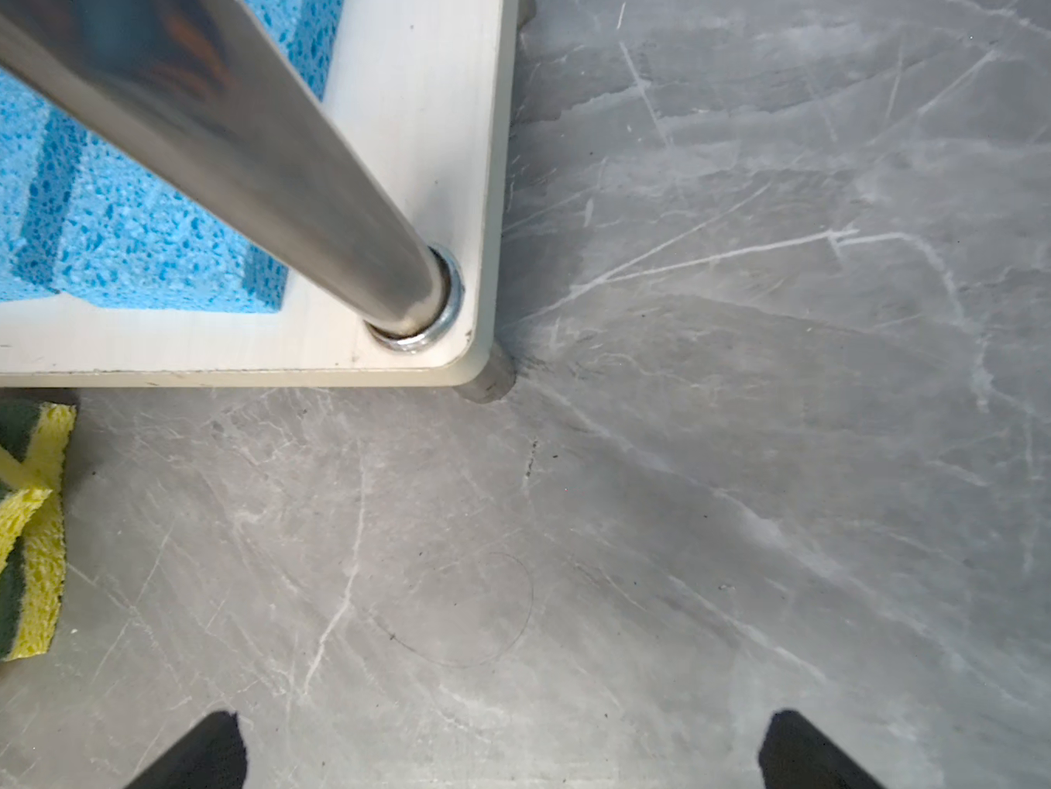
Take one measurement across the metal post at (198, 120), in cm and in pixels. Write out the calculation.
Real size ≈ 2.6 cm
Edges: (159, 175), (262, 32)
Size in the image = √((262 - 159)² + (175 - 32)²) = 176 px
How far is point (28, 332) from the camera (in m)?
0.188
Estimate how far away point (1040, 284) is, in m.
0.163
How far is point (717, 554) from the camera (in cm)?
17.5
